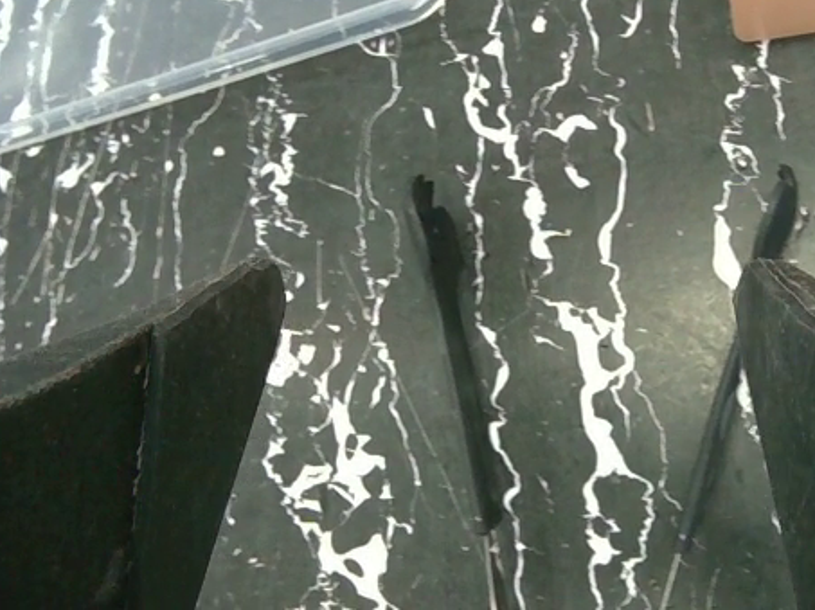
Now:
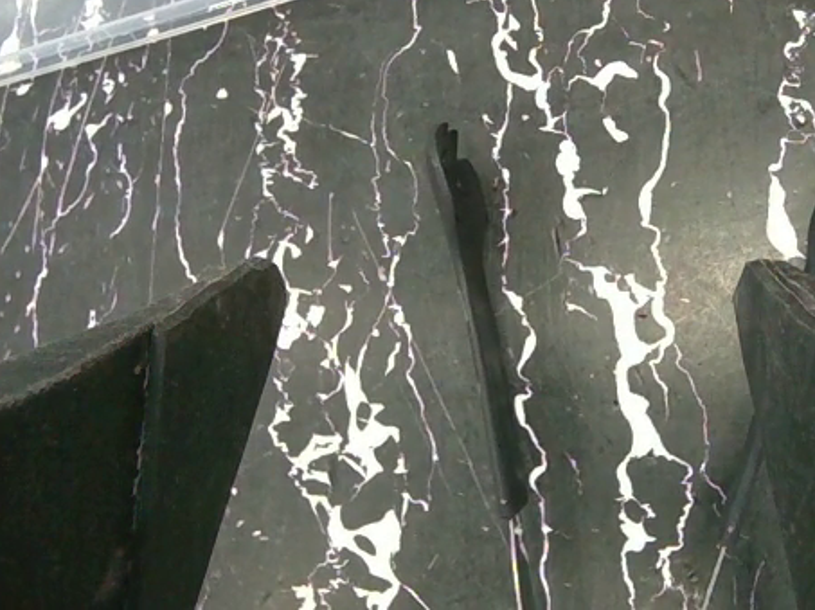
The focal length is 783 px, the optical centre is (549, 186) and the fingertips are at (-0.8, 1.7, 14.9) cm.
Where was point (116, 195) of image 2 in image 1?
[120, 247]
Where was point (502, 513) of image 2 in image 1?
[479, 531]
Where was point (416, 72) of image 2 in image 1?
[396, 129]
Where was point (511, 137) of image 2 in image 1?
[483, 186]
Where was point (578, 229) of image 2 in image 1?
[544, 268]
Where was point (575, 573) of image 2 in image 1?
[546, 586]
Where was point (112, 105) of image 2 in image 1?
[117, 164]
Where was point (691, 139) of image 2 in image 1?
[645, 184]
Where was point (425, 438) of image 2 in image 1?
[408, 465]
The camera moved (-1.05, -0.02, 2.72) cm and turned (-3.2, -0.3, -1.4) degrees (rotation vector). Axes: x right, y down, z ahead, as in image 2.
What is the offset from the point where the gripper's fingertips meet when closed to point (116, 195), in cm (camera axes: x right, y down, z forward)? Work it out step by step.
In image 1: (120, 247)
Lens distortion: small
Without the rotation = (120, 247) rotated by (3.2, 0.3, 1.4) degrees = (126, 193)
Shift in x = 126 - 116 = 10 px
Pixels from centre = 126 - 549 = -423 px
Depth = (focal length * move right - pixels from centre * move ahead) / shift = (783 * (-1.05) - (-423) * 2.72) / 10 = (-822.15 - (-1150.56)) / 10 = 328.41 / 10 = 32.8 cm
Right of the camera ~ -18.3 cm
Down from the camera ~ 0.4 cm
From the fingertips = (right, down, depth) - fingertips = (-18.3, 0.4, 32.8) - (-0.8, 1.7, 14.9) = (-17.5, -1.3, 17.9) cm
If I closed now, would that point be between the fingertips? no
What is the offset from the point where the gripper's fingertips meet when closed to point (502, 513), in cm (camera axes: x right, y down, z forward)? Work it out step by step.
In image 1: (479, 531)
Lens distortion: small
Without the rotation = (479, 531) rotated by (3.2, 0.3, 1.4) degrees = (477, 478)
Shift in y = 478 - 513 = -35 px
Pixels from centre = 478 - 186 = 292 px
Depth = (focal length * move down - pixels from centre * move ahead) / shift = (783 * (-0.02) - 292 * 2.72) / (-35) = (-15.66 - 794.24) / (-35) = -809.9 / (-35) = 23.1 cm
Right of the camera = (x - centre x) * depth / focal length = (502 - 549) * 23.1 / 783 = -1.4 cm
Down from the camera = (y - centre y) * depth / focal length = (513 - 186) * 23.1 / 783 = 9.6 cm
From the fingertips = (right, down, depth) - fingertips = (-1.4, 9.6, 23.1) - (-0.8, 1.7, 14.9) = (-0.6, 7.9, 8.2) cm
If I closed now, would that point be between the fingertips? no
